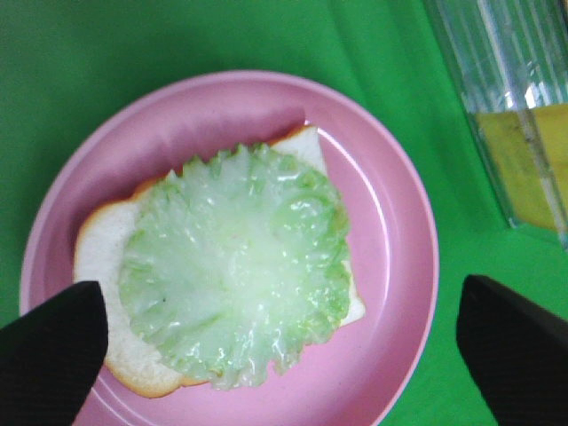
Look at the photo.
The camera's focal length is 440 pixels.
| larger camera distance point (80,67) or point (61,381) | point (80,67) |
| point (565,167) distance to camera (millimeters) | 238 |
| measured distance point (417,323) to point (61,381) (millimeters) | 207 |
| closer to viewer point (390,127) vs point (315,256) | point (315,256) |
| point (417,323) observed depth (millimeters) | 257 |
